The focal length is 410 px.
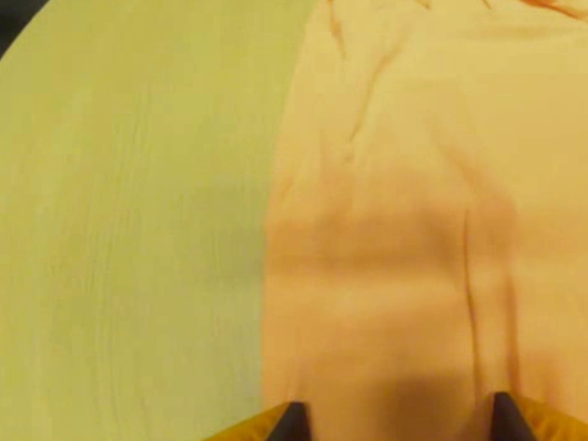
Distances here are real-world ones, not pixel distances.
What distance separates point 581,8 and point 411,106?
17.6cm

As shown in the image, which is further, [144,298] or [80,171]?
[80,171]

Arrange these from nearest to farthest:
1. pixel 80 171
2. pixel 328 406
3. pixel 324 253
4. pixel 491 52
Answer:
pixel 328 406, pixel 324 253, pixel 491 52, pixel 80 171

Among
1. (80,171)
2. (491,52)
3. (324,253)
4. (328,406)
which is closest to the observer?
(328,406)

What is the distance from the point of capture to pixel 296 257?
171 mm

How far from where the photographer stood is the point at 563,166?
0.15 metres

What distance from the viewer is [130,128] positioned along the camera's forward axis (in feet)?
0.79

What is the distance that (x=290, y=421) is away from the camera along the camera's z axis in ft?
0.42

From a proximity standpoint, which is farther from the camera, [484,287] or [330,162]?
[330,162]

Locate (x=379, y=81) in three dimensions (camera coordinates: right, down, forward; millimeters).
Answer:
(42, -85, 200)

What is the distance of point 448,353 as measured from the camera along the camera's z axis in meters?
0.14

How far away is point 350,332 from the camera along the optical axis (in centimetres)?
15.0

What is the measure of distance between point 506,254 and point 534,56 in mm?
143

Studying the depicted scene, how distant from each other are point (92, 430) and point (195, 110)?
20.7cm

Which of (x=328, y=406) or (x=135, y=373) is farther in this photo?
(x=135, y=373)

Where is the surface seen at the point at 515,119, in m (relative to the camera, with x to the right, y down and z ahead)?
(0.105, -0.058, 0.171)

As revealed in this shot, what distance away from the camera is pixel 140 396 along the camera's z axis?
0.16 metres

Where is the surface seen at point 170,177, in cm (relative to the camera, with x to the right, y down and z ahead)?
(-6.8, -2.6, 21.2)

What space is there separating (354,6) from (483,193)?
174 millimetres

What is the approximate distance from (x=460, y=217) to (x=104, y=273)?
17.8cm

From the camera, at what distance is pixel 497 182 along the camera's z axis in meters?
0.16

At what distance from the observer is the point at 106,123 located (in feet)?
0.83

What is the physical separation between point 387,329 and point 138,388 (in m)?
0.12
